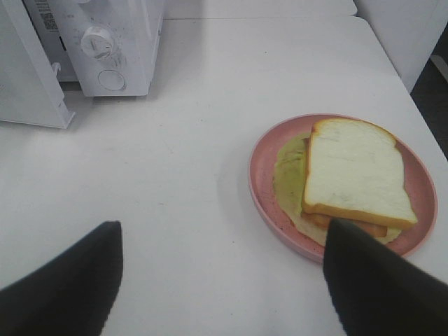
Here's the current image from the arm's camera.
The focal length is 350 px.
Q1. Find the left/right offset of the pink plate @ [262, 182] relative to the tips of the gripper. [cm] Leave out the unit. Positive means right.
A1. +5.4

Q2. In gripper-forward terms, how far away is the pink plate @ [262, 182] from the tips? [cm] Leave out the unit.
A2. 28.6

